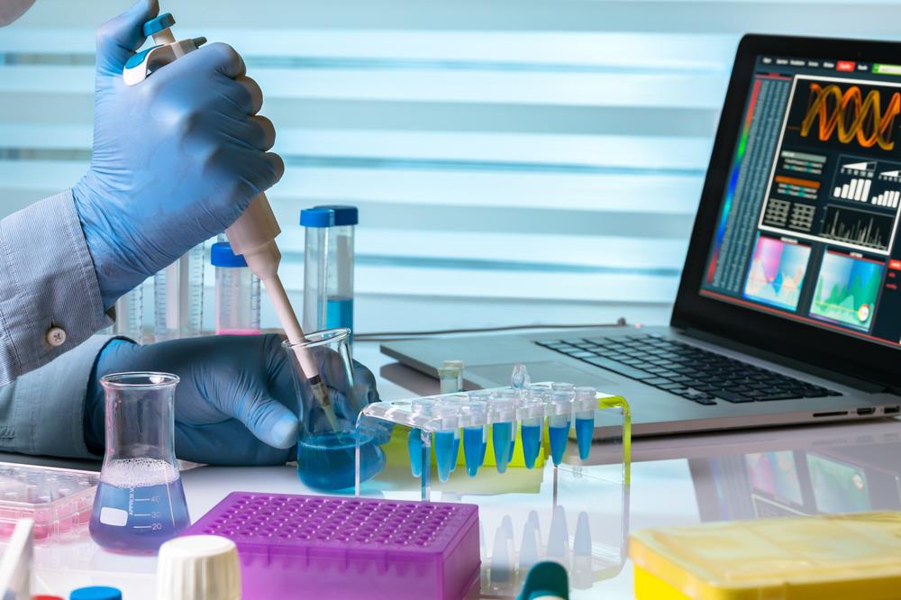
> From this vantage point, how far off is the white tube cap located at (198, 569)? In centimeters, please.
67.8 cm
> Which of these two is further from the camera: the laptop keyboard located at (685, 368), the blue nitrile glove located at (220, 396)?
the laptop keyboard
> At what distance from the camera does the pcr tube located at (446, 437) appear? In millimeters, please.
839 mm
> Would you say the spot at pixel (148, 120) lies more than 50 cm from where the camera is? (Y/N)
Y
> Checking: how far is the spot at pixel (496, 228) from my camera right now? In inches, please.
57.7 in
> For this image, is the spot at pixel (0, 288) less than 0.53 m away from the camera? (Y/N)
N
